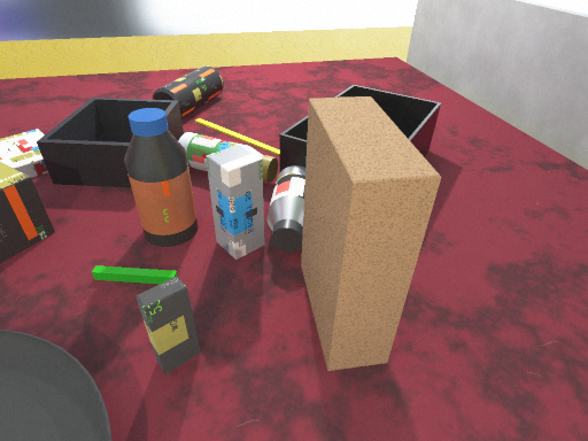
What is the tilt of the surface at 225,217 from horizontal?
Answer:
90°
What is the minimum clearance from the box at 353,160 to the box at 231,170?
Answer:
0.045 m
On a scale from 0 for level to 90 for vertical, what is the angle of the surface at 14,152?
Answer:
0°
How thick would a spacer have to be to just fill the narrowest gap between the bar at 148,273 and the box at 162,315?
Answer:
0.064 m
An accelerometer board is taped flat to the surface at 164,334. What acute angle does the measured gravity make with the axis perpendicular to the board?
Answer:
90°
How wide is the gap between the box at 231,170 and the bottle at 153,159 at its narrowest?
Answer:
0.026 m
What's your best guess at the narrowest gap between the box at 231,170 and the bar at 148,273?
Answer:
0.053 m
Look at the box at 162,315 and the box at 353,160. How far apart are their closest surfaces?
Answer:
0.090 m
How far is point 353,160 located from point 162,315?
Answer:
0.151 m
